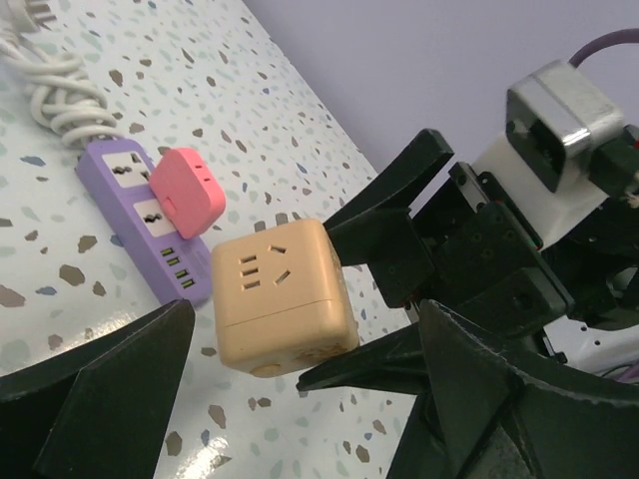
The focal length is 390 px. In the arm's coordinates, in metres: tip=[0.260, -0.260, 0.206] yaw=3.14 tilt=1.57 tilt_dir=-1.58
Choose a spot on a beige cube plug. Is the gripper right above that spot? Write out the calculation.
Beige cube plug: pixel (285, 318)
Going straight down, the gripper lands at: (281, 323)
Error right in the picture ≈ 0.001 m
Error up in the picture ≈ 0.003 m
Picture right, in the arm's axes = (cos(yaw), sin(yaw)) = (cos(3.14), sin(3.14)) = (-1.000, 0.002)
Picture up, in the arm's axes = (-sin(yaw), cos(yaw)) = (-0.002, -1.000)
Move = error right × picture right + error up × picture up = 0.001 × (-1.000, 0.002) + 0.003 × (-0.002, -1.000) = (-0.001, -0.003) m
New position = tip + move = (0.260, -0.260) + (-0.001, -0.003) = (0.259, -0.263) m
Length of the move = √((-0.001)² + (-0.003)²) = 0.003 m
Lined up (within 0.02 m)? 0.003 < 0.02, so yes
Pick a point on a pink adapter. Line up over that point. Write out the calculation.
Pink adapter: pixel (192, 199)
Going straight down, the gripper lands at: (281, 323)
Error right in the picture ≈ -0.024 m
Error up in the picture ≈ 0.151 m
Picture right, in the arm's axes = (cos(yaw), sin(yaw)) = (cos(3.14), sin(3.14)) = (-1.000, 0.002)
Picture up, in the arm's axes = (-sin(yaw), cos(yaw)) = (-0.002, -1.000)
Move = error right × picture right + error up × picture up = -0.024 × (-1.000, 0.002) + 0.151 × (-0.002, -1.000) = (0.024, -0.151) m
New position = tip + move = (0.260, -0.260) + (0.024, -0.151) = (0.284, -0.411) m
Length of the move = √(0.024² + (-0.151)²) = 0.153 m
Lined up before the move (within 0.02 m)? 0.153 ≥ 0.02, so no
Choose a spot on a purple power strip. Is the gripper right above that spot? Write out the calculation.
Purple power strip: pixel (114, 169)
Going straight down, the gripper lands at: (281, 323)
Error right in the picture ≈ -0.083 m
Error up in the picture ≈ 0.181 m
Picture right, in the arm's axes = (cos(yaw), sin(yaw)) = (cos(3.14), sin(3.14)) = (-1.000, 0.002)
Picture up, in the arm's axes = (-sin(yaw), cos(yaw)) = (-0.002, -1.000)
Move = error right × picture right + error up × picture up = -0.083 × (-1.000, 0.002) + 0.181 × (-0.002, -1.000) = (0.083, -0.181) m
New position = tip + move = (0.260, -0.260) + (0.083, -0.181) = (0.343, -0.441) m
Length of the move = √(0.083² + (-0.181)²) = 0.199 m
Lined up (within 0.02 m)? 0.199 ≥ 0.02, so no
